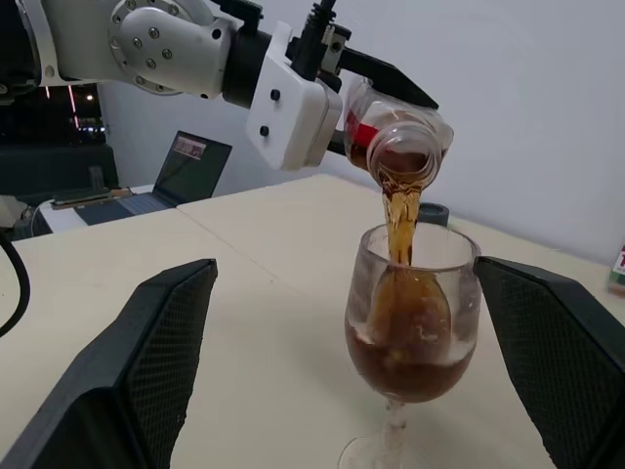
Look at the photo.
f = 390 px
Question: distance camera point [320, 418]
Answer in cm. No need to be exact. Say it as you would aloud.
Answer: thirty centimetres

Question: Kindly provide the distance between point [75, 71] and point [320, 418]. Answer in cm. No need to be exact. Say it as you would aloud.
Answer: twenty-nine centimetres

Question: Along the viewing direction, how far away is point [75, 71], in cm? No need to be exact. Say it as you would aloud.
Answer: twenty-two centimetres

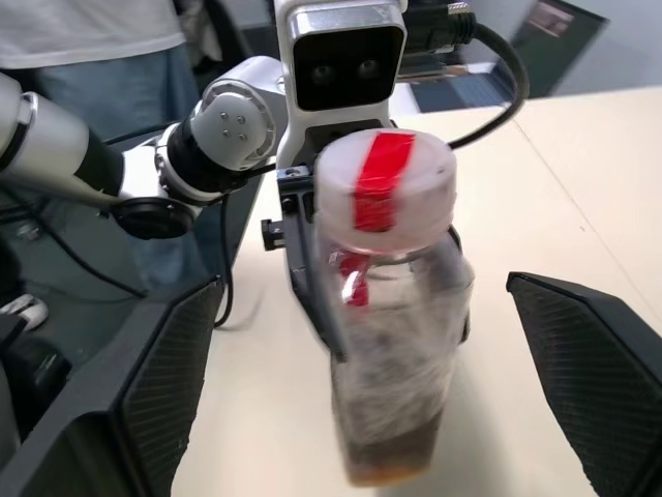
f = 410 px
Question: distance camera point [136, 455]
Answer in cm. No need to be exact. Say it as you would aloud.
Answer: six centimetres

Question: Kindly provide the distance between point [136, 455] and point [602, 427]. Answer in cm. No need to be exact. Say it as you would aloud.
Answer: eight centimetres

Question: Along the viewing direction, how far away is point [292, 39], in cm? No need to be exact. Say it as you would aloud.
Answer: fourteen centimetres

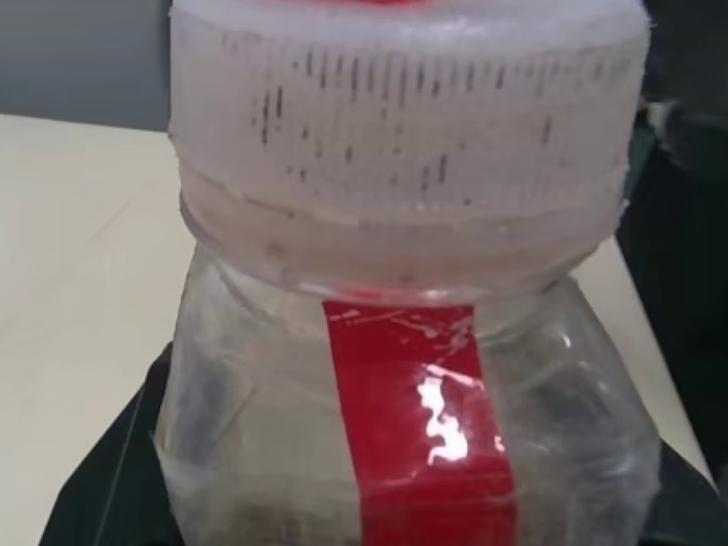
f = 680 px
Question: distance camera point [128, 514]
Answer in cm. No need to be exact. Say it as you would aloud.
Answer: six centimetres

Question: Kindly provide the distance between point [16, 323] and point [128, 514]. Answer in cm. No need to be exact. Say it as you would aloud.
Answer: thirty-seven centimetres

Question: Along the viewing direction, how far away is point [74, 528], in cm? No need to be exact. Say it as you would aloud.
Answer: six centimetres

